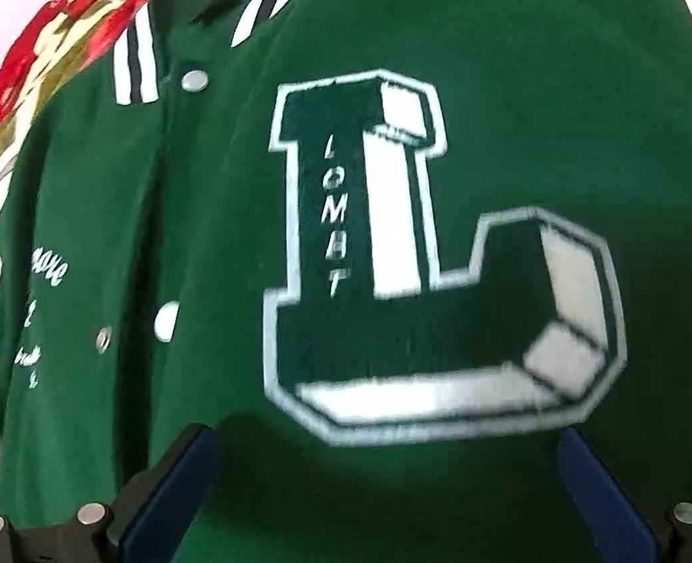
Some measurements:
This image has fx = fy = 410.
Q1. how about pixel (561, 519), is it farther than 1.8 in from the camera
(yes/no)
A1. Yes.

Q2. Which is farther from the spot the photo was taken from, pixel (128, 562) or pixel (604, 394)?
A2. Pixel (604, 394).

Q3. Estimate how far from the lens pixel (269, 432) is. No need to be exact.
A3. 5 in.

Q4. depth of pixel (436, 321)
No need to be exact.
A4. 4 in.

Q5. Estimate depth: pixel (283, 213). No need to be exact.
A5. 5 in.

Q6. Estimate depth: pixel (241, 393). No need to be exact.
A6. 5 in.

